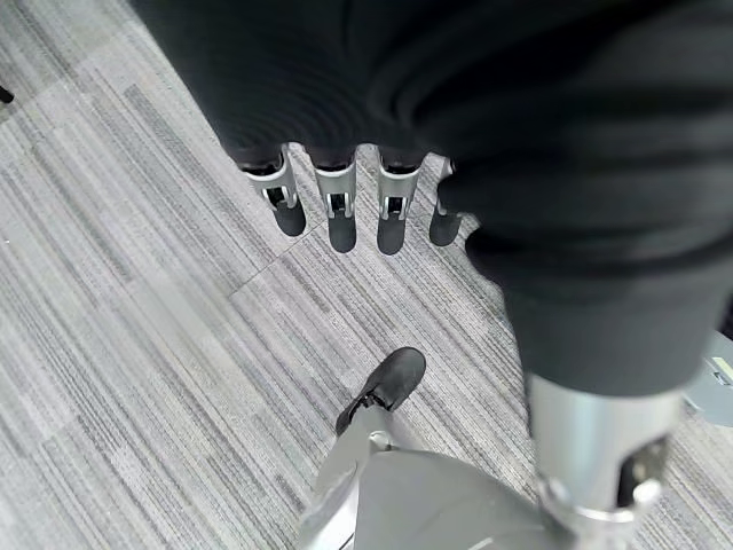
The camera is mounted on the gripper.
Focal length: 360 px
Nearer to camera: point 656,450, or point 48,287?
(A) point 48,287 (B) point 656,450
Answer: (B)
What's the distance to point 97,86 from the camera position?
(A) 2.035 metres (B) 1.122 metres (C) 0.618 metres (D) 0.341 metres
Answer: (C)
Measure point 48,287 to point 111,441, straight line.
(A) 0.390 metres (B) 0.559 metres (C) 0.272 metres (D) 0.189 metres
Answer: (C)
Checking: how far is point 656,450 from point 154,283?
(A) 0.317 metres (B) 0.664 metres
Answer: (B)
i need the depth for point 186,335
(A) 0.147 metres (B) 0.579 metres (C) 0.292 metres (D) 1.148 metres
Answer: (B)
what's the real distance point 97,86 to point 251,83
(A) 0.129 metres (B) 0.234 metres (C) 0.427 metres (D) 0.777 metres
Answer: (D)
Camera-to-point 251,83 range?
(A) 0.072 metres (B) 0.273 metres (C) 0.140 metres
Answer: (A)
